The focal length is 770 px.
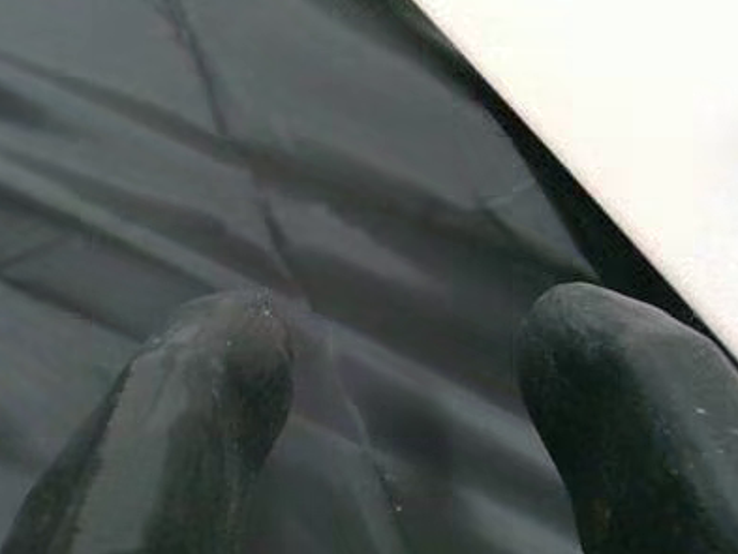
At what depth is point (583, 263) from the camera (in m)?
0.24

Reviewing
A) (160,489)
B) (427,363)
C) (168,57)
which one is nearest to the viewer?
(160,489)

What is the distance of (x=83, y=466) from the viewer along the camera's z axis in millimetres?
62

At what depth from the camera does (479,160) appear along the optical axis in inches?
10.67

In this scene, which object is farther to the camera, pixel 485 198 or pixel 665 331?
pixel 485 198

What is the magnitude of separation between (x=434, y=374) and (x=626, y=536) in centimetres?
13.5

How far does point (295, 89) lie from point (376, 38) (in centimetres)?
4.7

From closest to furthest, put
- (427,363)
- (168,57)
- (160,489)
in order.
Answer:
(160,489) → (427,363) → (168,57)

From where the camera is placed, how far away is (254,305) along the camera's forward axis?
0.308 ft

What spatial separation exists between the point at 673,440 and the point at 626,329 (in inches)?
0.60

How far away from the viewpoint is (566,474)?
8.7cm

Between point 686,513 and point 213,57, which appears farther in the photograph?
point 213,57

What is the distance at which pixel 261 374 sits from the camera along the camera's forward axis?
8.7 cm

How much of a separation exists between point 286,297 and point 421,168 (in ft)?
0.25

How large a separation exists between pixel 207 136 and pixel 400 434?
0.13 m

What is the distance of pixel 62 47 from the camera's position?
0.923 feet

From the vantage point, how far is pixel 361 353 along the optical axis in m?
0.21

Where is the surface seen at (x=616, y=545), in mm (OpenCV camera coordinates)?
(24, 26, 73)

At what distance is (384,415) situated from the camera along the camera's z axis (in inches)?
7.64

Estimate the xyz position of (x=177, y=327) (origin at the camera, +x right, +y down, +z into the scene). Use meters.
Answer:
(-0.021, 0.006, 0.083)

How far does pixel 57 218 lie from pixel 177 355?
0.564 feet

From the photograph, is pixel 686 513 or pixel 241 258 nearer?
pixel 686 513

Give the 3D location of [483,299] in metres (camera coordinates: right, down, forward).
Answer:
(0.034, 0.007, 0.229)
